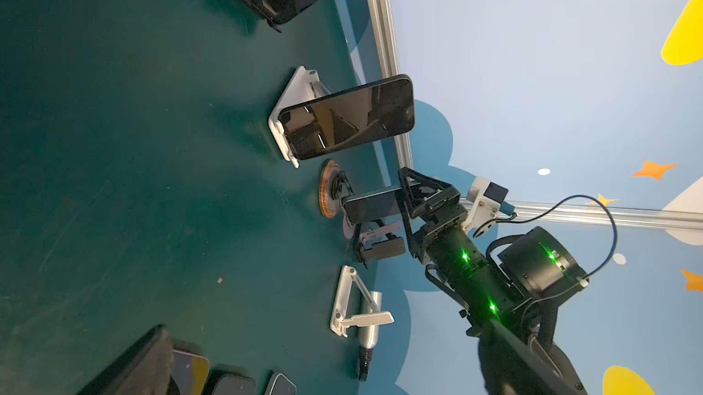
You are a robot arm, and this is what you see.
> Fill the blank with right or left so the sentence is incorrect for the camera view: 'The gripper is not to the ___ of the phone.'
left
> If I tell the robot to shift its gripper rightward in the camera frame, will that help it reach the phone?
yes
